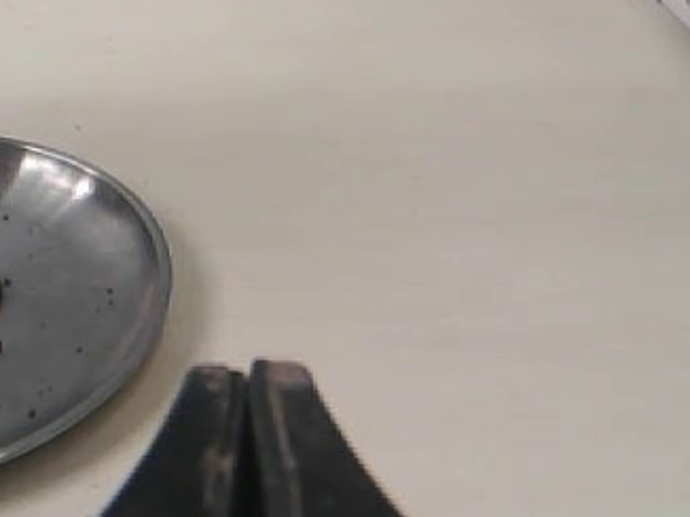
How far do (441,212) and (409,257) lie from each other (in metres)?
0.039

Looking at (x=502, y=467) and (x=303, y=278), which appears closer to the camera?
(x=502, y=467)

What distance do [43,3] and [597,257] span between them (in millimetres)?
361

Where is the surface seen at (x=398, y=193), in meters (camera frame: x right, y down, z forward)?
(0.025, -0.030, 0.487)

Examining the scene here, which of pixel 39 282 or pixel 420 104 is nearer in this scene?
pixel 39 282

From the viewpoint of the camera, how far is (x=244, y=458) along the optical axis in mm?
95

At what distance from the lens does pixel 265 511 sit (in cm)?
8.9

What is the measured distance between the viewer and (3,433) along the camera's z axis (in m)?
0.346

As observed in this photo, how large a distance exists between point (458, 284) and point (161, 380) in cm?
13.3

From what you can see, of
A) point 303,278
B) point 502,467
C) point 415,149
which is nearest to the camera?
point 502,467

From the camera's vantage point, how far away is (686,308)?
443 mm

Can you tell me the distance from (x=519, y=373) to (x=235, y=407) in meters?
0.311

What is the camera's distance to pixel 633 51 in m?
0.625

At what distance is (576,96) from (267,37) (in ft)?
0.582

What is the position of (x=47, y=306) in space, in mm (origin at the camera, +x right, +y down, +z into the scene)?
(-115, 19, 398)

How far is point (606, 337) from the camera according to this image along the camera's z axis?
424 mm

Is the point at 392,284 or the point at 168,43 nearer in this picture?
the point at 392,284

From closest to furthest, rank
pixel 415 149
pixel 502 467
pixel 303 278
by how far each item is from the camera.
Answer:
pixel 502 467 < pixel 303 278 < pixel 415 149

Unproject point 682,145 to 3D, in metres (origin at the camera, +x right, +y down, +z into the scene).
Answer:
(0.170, -0.058, 0.547)

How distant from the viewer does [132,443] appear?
14.05 inches

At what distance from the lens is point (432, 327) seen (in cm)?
41.8

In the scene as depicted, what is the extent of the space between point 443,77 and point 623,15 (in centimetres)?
15.4

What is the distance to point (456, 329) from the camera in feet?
1.373
